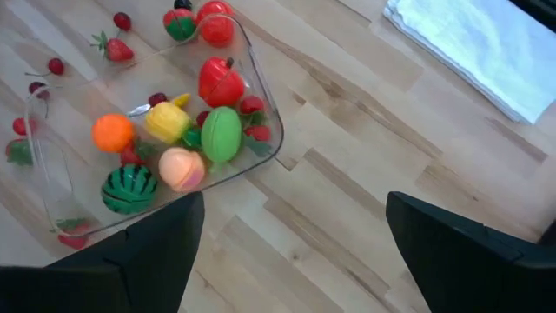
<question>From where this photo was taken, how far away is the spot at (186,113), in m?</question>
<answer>0.392 m</answer>
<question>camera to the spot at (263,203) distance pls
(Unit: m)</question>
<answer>0.368 m</answer>
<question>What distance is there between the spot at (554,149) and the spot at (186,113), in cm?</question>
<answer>47.0 cm</answer>
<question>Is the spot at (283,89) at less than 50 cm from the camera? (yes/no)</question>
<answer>Yes</answer>
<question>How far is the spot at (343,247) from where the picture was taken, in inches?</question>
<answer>13.8 in</answer>
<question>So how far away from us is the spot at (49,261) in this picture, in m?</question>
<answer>0.381 m</answer>
